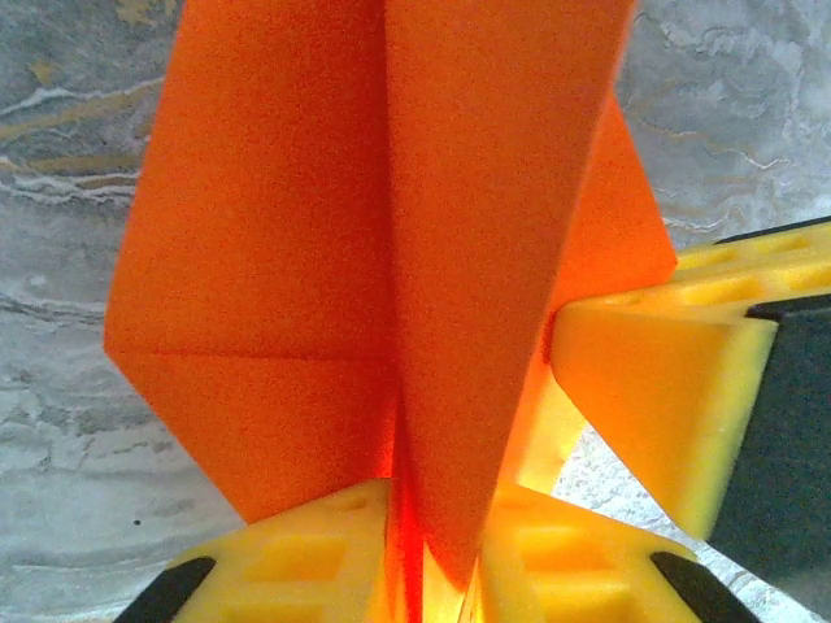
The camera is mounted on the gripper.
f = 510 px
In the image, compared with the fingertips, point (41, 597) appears lower.
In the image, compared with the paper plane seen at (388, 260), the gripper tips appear lower.
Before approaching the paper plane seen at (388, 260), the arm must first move 7 mm left and 41 mm up.
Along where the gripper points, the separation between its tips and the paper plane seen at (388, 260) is 17 mm.
